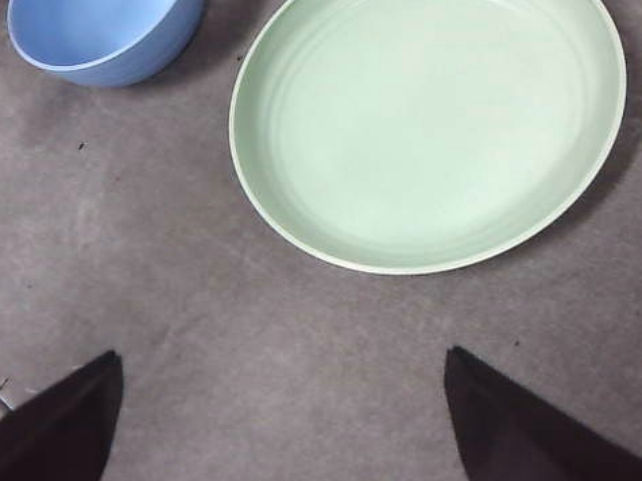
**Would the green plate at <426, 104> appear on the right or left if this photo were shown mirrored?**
Left.

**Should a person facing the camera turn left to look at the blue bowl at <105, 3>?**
No.

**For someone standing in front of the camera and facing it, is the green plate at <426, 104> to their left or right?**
Left.

